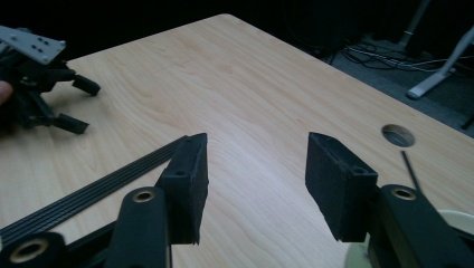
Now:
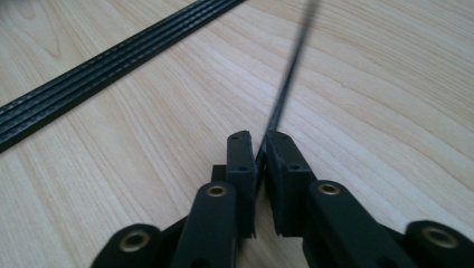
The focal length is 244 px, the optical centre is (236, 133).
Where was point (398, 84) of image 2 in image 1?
[241, 195]
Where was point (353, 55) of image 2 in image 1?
[227, 180]
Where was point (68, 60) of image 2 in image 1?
[99, 172]
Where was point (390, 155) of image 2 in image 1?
[226, 227]
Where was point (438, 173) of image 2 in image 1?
[242, 236]
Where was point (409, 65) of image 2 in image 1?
[249, 186]
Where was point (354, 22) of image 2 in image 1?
[233, 163]
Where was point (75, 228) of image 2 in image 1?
hidden
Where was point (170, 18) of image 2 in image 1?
[149, 155]
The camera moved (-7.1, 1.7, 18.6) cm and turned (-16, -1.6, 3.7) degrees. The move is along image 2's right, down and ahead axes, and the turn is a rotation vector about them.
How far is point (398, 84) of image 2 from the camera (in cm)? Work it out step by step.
Match in image 1: (241, 195)
Lens distortion: small
Without the rotation = (241, 195) rotated by (16, 1.6, -3.7) degrees = (249, 125)
Parallax in x = 249 - 398 = -149 px
Pixels from centre = 249 - 236 = 13 px
Depth = (focal length * move right - pixels from centre * move ahead) / parallax = (244 * (-7.1) - 13 * 18.6) / (-149) = (-1732.4 - 241.8) / (-149) = -1974.2 / (-149) = 13.2 cm
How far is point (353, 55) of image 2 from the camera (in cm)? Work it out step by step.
Match in image 1: (227, 180)
Lens distortion: small
Without the rotation = (227, 180) rotated by (16, 1.6, -3.7) degrees = (235, 112)
Parallax in x = 235 - 353 = -118 px
Pixels from centre = 235 - 236 = -1 px
Depth = (focal length * move right - pixels from centre * move ahead) / parallax = (244 * (-7.1) - (-1) * 18.6) / (-118) = (-1732.4 - (-18.6)) / (-118) = -1713.8 / (-118) = 14.5 cm
